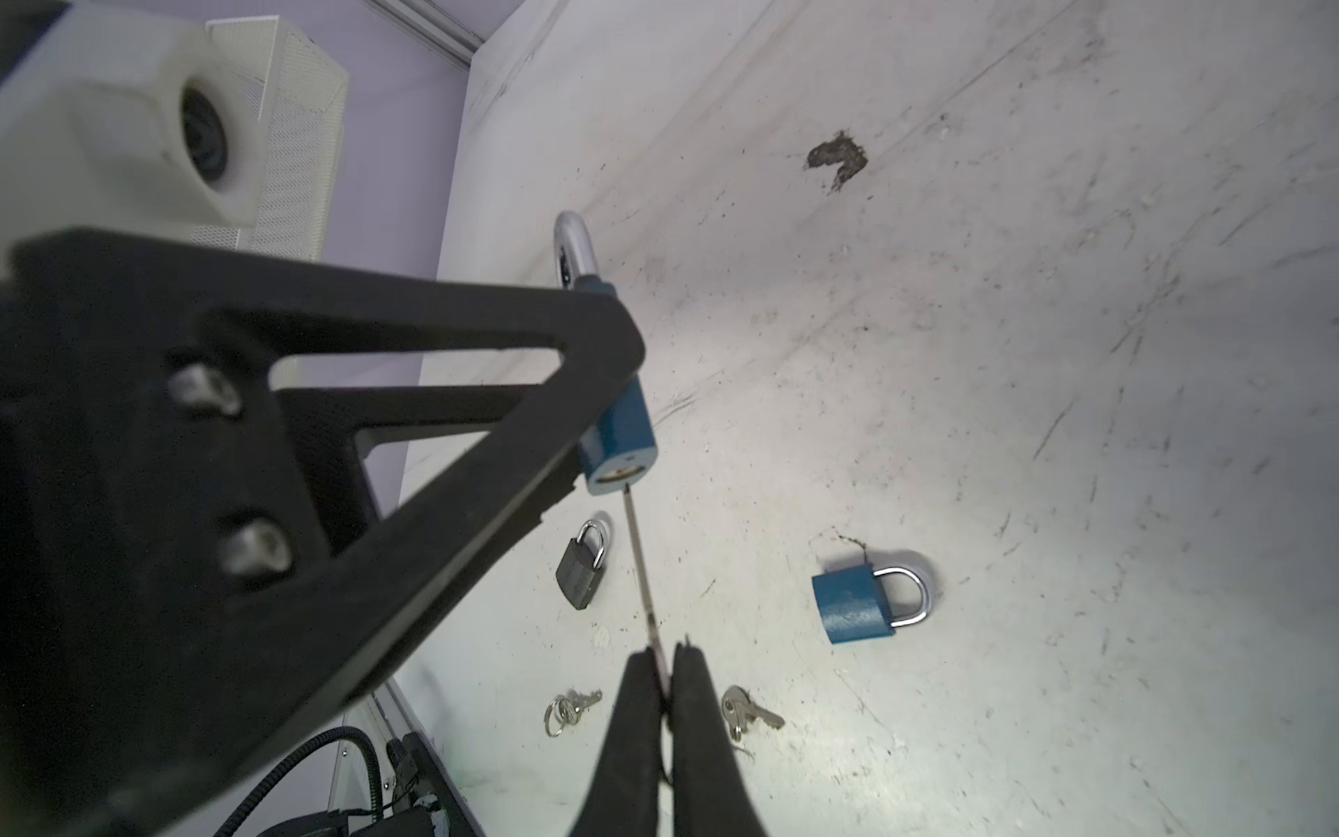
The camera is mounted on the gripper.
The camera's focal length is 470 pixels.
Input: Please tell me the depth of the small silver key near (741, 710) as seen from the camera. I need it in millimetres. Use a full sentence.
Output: The range from the camera to the small silver key near (741, 710) is 217 millimetres.
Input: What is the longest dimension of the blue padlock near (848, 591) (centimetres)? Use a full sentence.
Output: In real life, the blue padlock near (848, 591) is about 4.0 centimetres long.
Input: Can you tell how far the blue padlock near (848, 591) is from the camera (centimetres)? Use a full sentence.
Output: The estimated depth of the blue padlock near (848, 591) from the camera is 18.2 centimetres.
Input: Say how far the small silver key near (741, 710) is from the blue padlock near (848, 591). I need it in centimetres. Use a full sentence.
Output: The actual distance between the small silver key near (741, 710) and the blue padlock near (848, 591) is close to 8.1 centimetres.
